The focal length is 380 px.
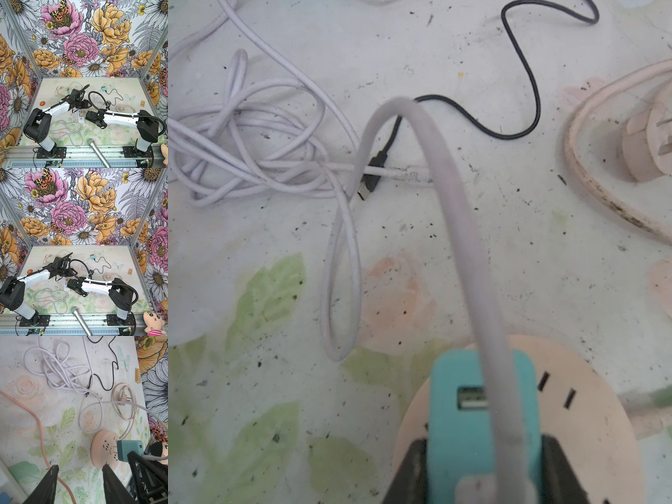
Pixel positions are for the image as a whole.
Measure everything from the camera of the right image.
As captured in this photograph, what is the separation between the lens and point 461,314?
198 mm

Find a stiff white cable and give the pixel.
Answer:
(465, 237)

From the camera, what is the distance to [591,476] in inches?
5.67

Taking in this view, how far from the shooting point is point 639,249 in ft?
0.649

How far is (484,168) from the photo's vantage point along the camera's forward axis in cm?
22.5

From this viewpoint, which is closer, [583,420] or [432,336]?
[583,420]

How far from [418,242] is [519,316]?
0.067 m

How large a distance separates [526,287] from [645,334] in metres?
0.067

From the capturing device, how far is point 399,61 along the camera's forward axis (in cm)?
25.8

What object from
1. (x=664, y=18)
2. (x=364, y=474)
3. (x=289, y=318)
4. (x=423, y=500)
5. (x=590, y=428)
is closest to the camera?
(x=423, y=500)

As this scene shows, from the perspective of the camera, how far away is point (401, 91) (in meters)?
0.249

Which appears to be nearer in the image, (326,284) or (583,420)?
(583,420)

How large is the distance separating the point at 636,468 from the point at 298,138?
0.232 meters

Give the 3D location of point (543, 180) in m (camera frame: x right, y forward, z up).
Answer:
(0.075, 0.218, 0.040)

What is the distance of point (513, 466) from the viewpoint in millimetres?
74

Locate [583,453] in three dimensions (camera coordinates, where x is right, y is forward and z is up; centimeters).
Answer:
(6.7, 14.7, -7.7)

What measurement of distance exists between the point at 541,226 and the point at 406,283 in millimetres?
82

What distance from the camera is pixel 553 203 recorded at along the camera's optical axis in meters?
0.213
